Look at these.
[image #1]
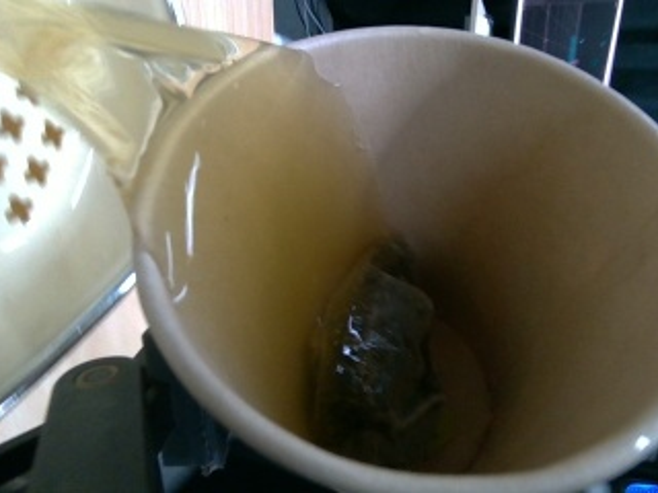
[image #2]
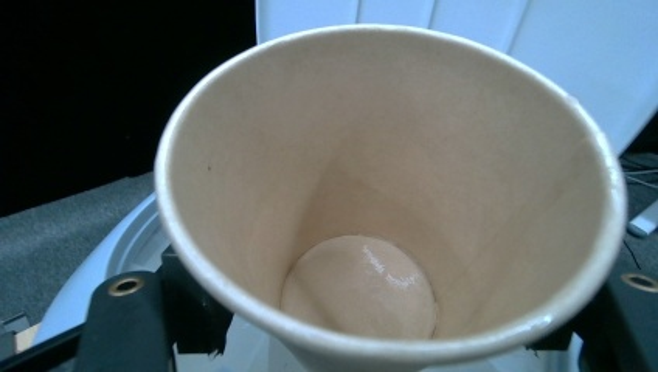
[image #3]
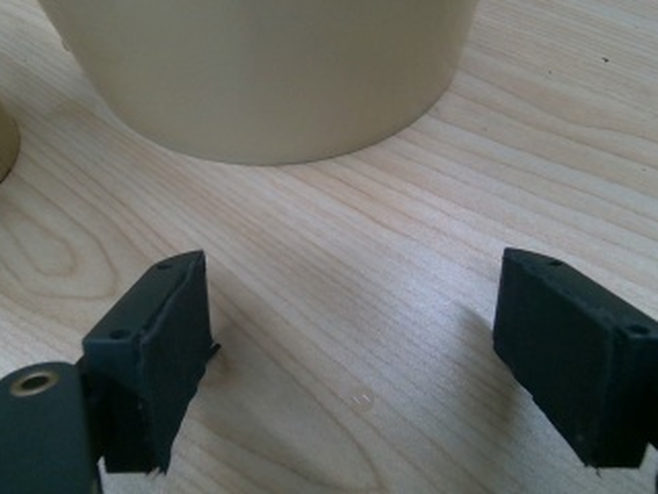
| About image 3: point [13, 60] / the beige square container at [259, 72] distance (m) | 0.111 |
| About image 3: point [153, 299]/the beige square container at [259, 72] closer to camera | point [153, 299] |
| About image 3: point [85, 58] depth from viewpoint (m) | 0.122 |
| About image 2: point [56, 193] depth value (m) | 1.364 |
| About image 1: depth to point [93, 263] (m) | 0.128 |
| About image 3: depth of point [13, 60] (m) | 0.154 |
